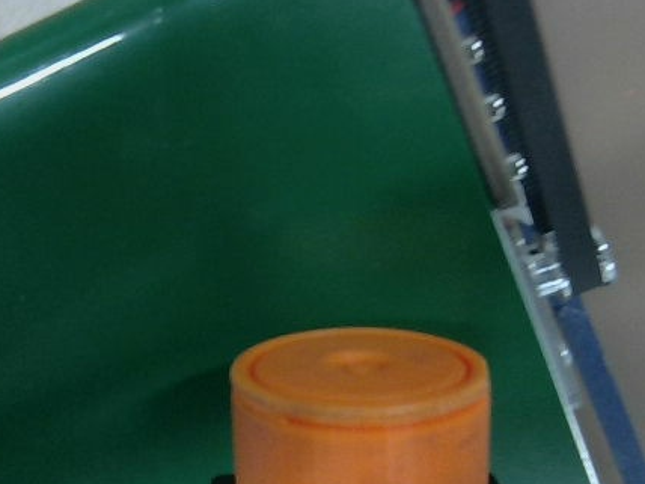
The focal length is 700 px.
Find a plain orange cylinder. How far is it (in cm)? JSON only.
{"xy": [360, 424], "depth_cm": 11.5}
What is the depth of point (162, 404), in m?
0.17
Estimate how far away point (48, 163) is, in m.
0.16
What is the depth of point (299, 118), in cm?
15.4
